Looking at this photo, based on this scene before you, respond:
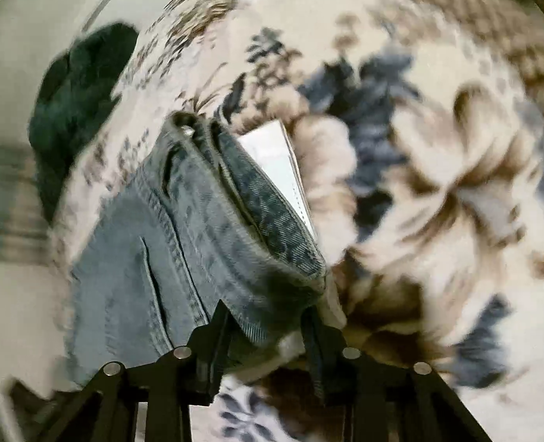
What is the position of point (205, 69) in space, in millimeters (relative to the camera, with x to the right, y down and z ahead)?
(-76, -181, 235)

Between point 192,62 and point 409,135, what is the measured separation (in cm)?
28.9

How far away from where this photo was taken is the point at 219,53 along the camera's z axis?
0.738 feet

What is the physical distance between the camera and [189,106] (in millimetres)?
232

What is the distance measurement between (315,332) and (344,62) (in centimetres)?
16.6

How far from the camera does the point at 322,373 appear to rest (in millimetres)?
61

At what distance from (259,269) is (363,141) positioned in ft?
0.305

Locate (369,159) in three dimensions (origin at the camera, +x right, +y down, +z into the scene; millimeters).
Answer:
(53, -34, 121)

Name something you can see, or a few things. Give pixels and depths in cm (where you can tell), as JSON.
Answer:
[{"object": "jeans", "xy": [197, 245]}, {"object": "metal rivet", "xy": [189, 131]}, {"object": "bedspread", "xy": [443, 155], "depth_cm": 9.9}]

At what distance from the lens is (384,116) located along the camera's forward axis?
11.9 cm

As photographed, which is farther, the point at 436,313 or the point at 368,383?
the point at 436,313

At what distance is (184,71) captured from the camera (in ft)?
0.882

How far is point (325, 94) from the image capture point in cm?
14.2

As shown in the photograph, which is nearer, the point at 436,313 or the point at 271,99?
the point at 436,313

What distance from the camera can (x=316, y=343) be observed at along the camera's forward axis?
0.075m

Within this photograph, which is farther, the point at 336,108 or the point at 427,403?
the point at 336,108

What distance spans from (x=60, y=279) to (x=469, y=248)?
40.43 inches

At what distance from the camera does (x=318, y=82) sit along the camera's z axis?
0.476 ft
